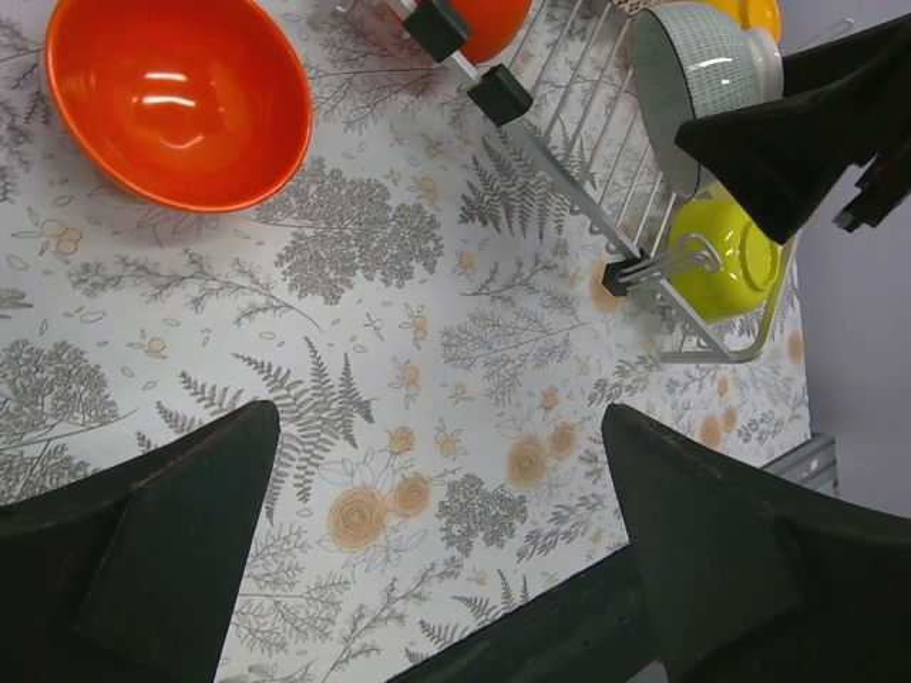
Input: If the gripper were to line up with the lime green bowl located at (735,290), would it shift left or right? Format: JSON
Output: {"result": "right"}
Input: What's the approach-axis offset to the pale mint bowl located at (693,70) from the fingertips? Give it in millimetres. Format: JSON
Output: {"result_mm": 197}
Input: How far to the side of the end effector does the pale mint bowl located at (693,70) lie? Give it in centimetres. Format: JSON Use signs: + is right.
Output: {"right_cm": 12.3}
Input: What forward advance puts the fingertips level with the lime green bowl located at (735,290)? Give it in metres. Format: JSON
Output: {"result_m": 0.240}
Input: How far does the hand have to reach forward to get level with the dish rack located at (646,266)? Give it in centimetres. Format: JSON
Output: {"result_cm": 22.6}
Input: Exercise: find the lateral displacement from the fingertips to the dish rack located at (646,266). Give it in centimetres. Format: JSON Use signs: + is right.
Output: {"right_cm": 14.9}
